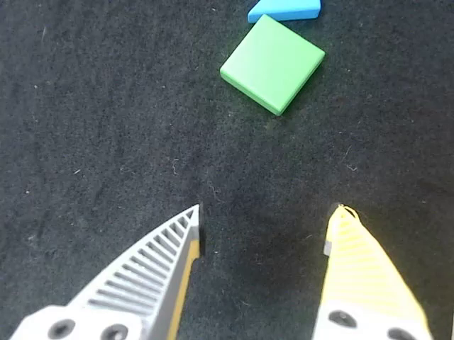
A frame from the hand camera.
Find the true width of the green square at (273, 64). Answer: Roughly 3.6 cm.
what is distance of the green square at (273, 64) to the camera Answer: About 15.1 cm.
